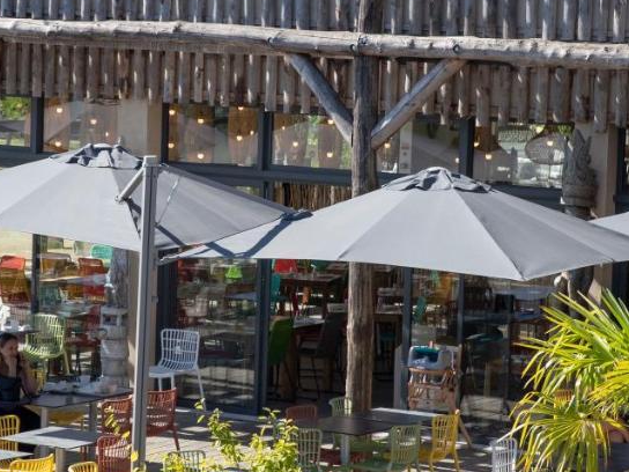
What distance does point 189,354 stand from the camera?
1766 centimetres

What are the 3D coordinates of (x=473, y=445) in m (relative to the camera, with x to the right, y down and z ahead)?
(1.46, 1.93, 16.29)

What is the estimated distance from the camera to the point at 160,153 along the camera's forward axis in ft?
59.2

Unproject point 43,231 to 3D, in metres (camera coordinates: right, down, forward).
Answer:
(-1.89, -0.03, 12.30)

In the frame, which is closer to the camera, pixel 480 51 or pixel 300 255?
pixel 300 255

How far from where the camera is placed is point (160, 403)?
14.5 meters

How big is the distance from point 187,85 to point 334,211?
5.05 meters

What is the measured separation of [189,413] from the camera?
58.2 feet

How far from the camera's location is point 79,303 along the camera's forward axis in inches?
734

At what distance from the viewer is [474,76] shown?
1606 centimetres

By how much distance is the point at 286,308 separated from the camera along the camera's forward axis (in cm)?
1755

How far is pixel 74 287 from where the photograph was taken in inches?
733

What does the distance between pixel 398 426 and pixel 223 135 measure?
5.33m

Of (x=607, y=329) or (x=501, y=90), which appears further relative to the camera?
(x=501, y=90)

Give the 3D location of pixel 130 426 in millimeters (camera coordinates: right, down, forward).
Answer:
(-1538, 1586, 14724)

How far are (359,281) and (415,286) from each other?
6.74 ft

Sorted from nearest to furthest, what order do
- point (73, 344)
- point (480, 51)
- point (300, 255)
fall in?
1. point (300, 255)
2. point (480, 51)
3. point (73, 344)

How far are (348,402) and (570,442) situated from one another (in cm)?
585

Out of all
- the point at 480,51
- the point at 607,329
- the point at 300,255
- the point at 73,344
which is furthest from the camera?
the point at 73,344

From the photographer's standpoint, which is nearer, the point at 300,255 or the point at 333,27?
the point at 300,255

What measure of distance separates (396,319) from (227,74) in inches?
114

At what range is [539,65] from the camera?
1514 centimetres

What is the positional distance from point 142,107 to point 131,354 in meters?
2.51
